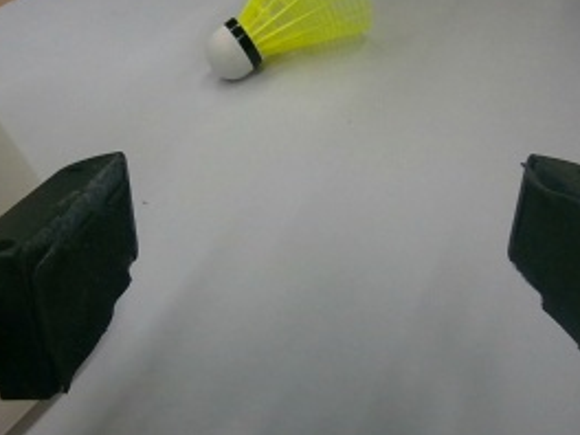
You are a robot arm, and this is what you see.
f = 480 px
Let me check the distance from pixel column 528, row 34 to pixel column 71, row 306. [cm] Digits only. 24.7
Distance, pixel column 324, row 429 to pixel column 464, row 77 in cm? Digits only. 16.9
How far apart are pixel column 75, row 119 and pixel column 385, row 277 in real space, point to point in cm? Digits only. 19.0
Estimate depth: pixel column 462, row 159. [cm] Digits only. 18.6
